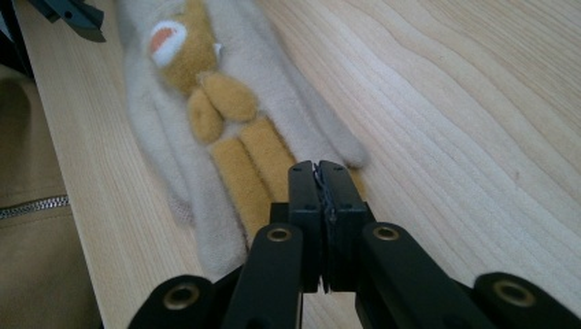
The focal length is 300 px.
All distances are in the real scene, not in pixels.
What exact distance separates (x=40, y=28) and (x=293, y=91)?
0.246 m

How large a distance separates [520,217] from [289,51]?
156 millimetres

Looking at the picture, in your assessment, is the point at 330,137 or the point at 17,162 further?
the point at 17,162

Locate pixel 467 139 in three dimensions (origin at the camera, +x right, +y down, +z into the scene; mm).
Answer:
(93, -13, 155)

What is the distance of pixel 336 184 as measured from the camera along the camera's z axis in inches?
3.46

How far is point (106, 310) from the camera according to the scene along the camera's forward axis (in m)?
0.162

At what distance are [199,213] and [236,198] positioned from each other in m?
0.022

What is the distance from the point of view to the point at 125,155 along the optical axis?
0.633 ft

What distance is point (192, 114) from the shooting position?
0.489 feet

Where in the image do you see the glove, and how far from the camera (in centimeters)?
(207, 103), 14.7 centimeters

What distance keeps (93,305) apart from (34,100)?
18.6 centimetres

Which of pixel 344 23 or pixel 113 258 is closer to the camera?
pixel 113 258

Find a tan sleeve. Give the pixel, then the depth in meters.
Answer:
[33, 226], 0.197 meters

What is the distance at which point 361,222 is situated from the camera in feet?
0.245

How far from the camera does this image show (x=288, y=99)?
0.503ft

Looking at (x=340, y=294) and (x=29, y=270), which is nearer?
(x=340, y=294)

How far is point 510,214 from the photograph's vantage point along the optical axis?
0.140 m

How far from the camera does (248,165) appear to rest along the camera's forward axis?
14.3 centimetres

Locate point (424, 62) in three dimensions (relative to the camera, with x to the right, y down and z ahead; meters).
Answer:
(0.079, -0.060, 0.174)
